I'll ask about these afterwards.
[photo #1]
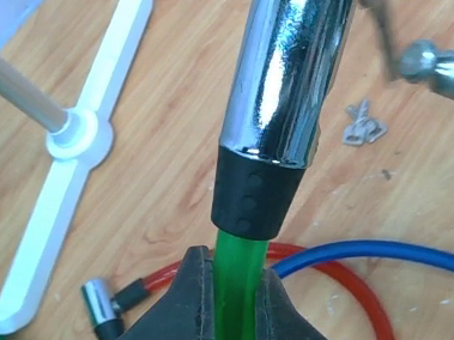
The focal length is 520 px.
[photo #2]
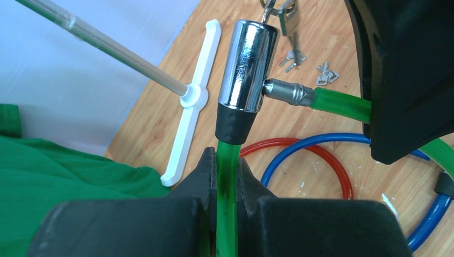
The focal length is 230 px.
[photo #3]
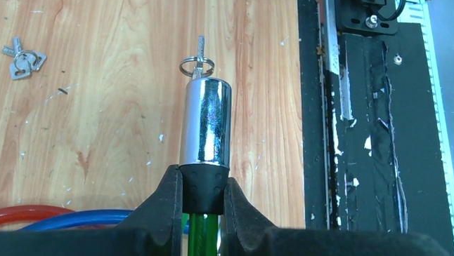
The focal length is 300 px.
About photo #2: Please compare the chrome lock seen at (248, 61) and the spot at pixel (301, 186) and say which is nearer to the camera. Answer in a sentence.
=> The closer one is the chrome lock seen at (248, 61).
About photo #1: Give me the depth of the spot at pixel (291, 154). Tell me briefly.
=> About 114 millimeters from the camera.
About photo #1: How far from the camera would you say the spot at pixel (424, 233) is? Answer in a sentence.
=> It's 363 millimeters away.
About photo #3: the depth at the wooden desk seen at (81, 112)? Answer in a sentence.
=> It's about 270 millimeters away.
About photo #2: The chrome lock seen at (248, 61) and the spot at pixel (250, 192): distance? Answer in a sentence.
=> My estimate is 58 millimeters.
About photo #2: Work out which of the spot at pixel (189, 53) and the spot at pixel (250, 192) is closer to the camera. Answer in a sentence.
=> It's the spot at pixel (250, 192).
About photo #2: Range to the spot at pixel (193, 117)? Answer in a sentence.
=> It's 475 millimeters away.
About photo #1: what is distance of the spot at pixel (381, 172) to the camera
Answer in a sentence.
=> I'd estimate 395 millimeters.
